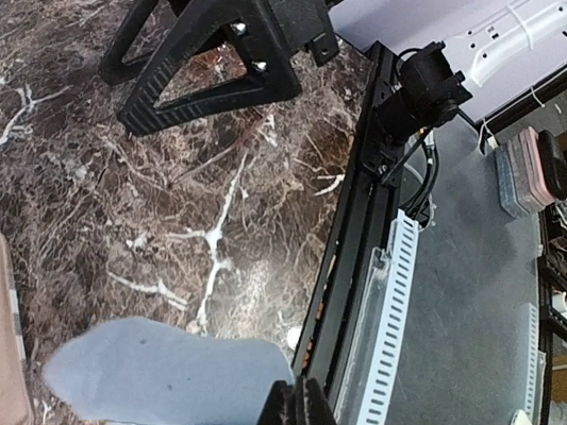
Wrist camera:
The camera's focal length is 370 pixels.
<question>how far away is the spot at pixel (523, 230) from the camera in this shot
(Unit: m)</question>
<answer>0.640 metres</answer>
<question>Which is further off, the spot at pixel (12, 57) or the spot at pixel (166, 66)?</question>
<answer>the spot at pixel (12, 57)</answer>
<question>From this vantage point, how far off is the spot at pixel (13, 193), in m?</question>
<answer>0.246 metres</answer>
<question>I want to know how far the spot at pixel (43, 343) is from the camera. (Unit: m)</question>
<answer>0.223 metres</answer>
